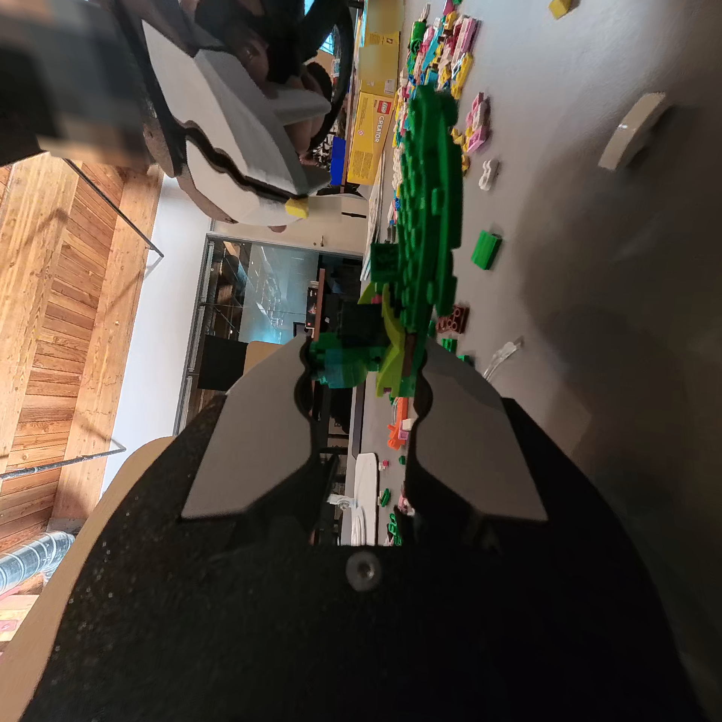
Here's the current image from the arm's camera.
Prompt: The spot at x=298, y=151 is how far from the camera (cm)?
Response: ~18.6 cm

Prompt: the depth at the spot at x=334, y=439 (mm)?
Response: ~3067 mm

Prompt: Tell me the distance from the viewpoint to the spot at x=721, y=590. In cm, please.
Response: ~6.0 cm

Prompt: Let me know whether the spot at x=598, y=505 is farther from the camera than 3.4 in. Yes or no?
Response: no

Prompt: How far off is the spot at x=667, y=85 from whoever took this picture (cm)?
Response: ~8.0 cm

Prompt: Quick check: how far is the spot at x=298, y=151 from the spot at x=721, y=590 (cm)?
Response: ~24.2 cm

